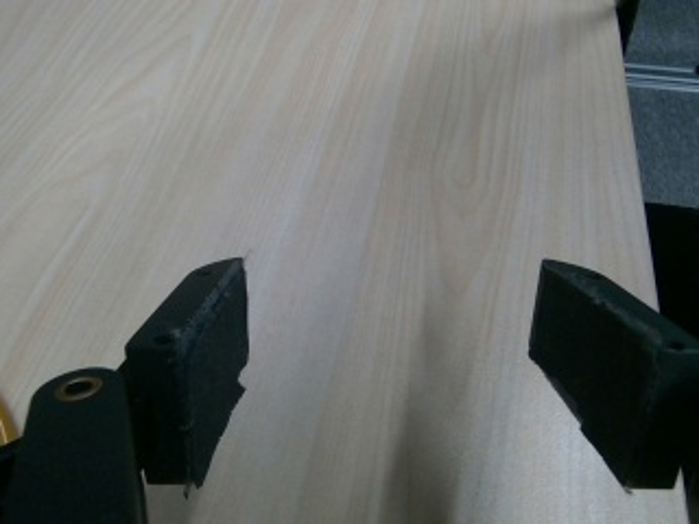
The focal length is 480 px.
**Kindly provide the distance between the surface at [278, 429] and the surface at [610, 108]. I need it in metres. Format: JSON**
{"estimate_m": 0.205}

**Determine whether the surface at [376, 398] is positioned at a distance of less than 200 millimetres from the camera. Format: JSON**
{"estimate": true}

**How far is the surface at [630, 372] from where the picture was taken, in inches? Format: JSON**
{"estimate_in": 2.9}

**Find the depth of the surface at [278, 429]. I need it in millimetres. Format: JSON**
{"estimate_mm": 152}

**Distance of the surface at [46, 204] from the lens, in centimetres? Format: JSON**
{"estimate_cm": 21.0}

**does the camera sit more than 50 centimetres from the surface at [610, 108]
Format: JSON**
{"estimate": false}

